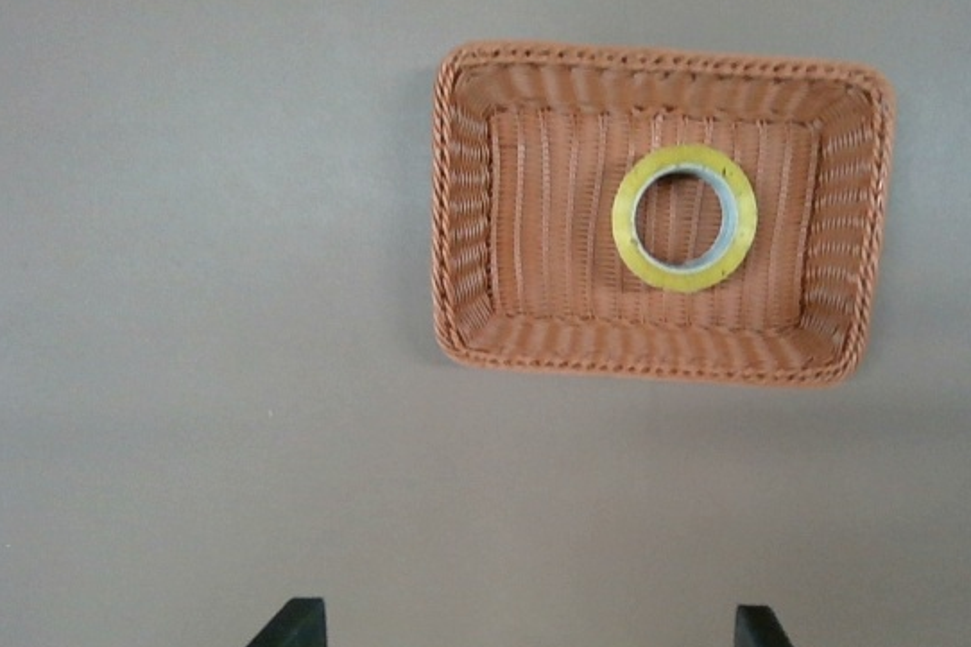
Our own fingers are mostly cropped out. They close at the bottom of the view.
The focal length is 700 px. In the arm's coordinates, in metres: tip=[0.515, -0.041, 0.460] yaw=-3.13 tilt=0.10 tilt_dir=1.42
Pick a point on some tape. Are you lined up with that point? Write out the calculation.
Tape: at (703, 162)
Going straight down, the gripper lands at: (570, 364)
Error right in the image ≈ 0.105 m
Error up in the image ≈ 0.156 m
Image right, in the arm's axes = (cos(yaw), sin(yaw)) = (cos(-3.13), sin(-3.13)) = (-1.000, -0.012)
Image up, in the arm's axes = (-sin(yaw), cos(yaw)) = (0.012, -1.000)
Move = error right * image right + error up * image up = 0.105 * (-1.000, -0.012) + 0.156 * (0.012, -1.000) = (-0.103, -0.157) m
New position = tip + move = (0.515, -0.041) + (-0.103, -0.157) = (0.412, -0.198) m
Distance to move = sqrt((-0.103)^2 + (-0.157)^2) = 0.188 m
Lined up (within 0.02 m)? 0.188 >= 0.02, so no
